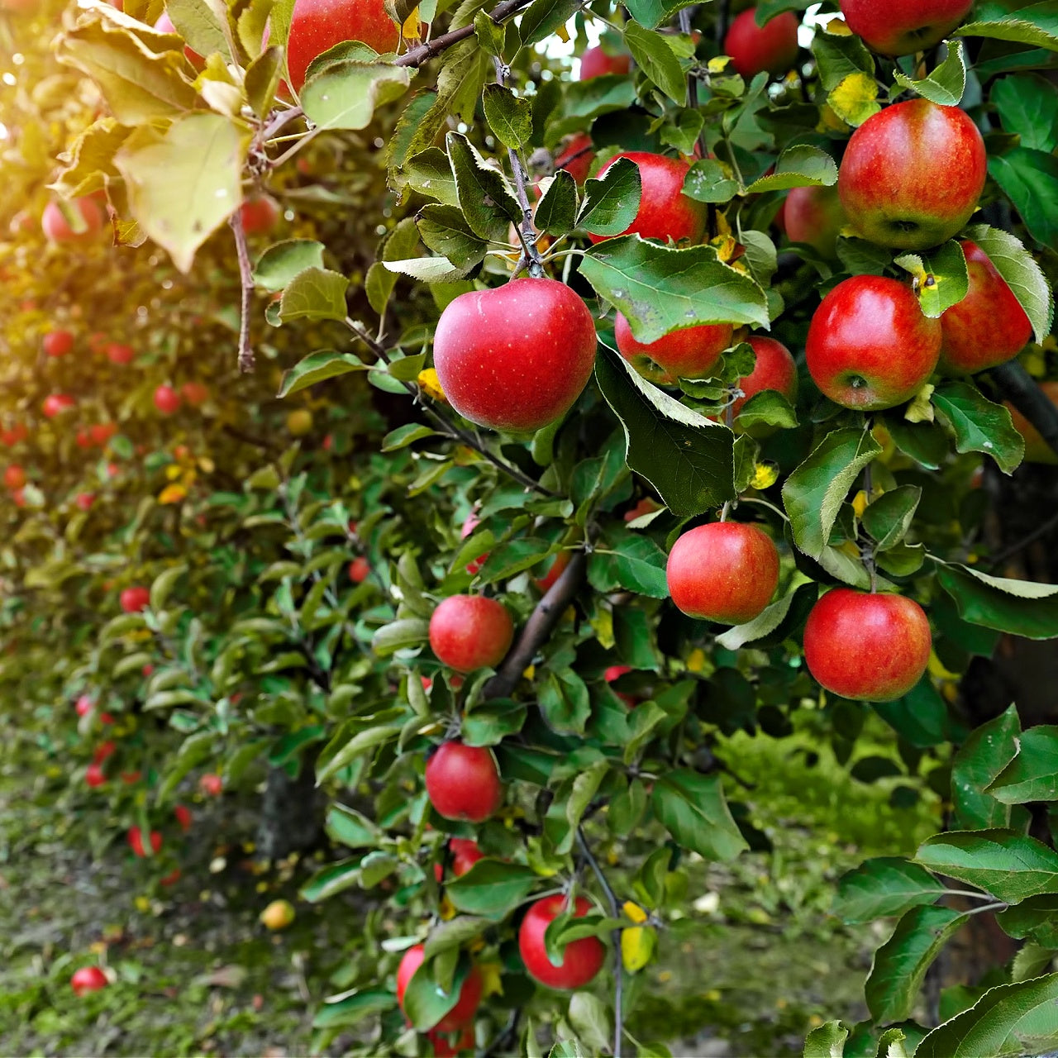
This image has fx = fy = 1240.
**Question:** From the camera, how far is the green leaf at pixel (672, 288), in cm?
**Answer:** 54.5 centimeters from the camera.

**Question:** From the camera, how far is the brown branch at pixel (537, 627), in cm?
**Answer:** 94.4 centimeters from the camera.

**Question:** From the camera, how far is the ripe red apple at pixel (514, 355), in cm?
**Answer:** 57.6 centimeters from the camera.

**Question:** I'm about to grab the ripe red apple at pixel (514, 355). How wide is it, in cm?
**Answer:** Close to 7.6 centimeters.

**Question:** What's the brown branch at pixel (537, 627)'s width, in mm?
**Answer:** I'd put it at 21 millimeters.

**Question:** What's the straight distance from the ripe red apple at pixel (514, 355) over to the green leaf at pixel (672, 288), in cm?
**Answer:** It's about 8.0 centimeters.

